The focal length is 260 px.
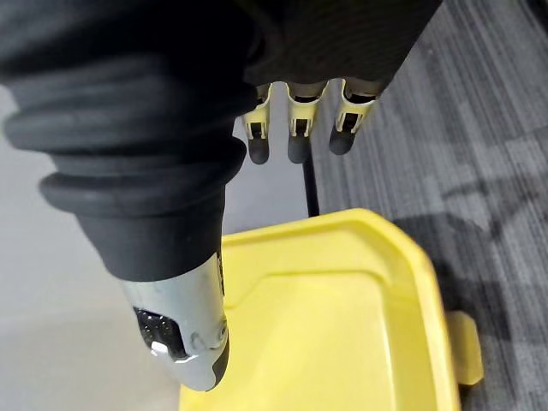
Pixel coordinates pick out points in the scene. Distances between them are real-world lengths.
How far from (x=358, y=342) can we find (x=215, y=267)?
0.190 metres

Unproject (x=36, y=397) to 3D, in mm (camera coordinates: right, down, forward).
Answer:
(-246, 197, 268)

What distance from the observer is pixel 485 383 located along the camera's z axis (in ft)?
1.439

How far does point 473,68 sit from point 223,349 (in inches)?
29.42

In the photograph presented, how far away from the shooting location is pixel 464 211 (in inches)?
20.30

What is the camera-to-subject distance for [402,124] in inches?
25.26

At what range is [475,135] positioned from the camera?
0.528 metres

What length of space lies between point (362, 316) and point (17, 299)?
14.13 inches

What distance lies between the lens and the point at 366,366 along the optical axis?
0.197 metres

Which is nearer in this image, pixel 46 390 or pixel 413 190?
pixel 46 390

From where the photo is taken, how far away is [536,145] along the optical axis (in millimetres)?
456

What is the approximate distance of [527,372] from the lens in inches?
15.96

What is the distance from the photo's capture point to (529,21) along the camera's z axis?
49.0cm

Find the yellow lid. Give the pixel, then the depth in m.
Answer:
(324,316), 0.228 m

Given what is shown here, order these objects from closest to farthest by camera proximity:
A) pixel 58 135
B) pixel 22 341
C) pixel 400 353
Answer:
pixel 58 135 < pixel 400 353 < pixel 22 341

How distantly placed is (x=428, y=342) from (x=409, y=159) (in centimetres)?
53.0

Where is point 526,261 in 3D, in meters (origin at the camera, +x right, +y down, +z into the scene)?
(0.441, 0.083, 0.437)

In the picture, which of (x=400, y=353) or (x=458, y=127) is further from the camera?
(x=458, y=127)
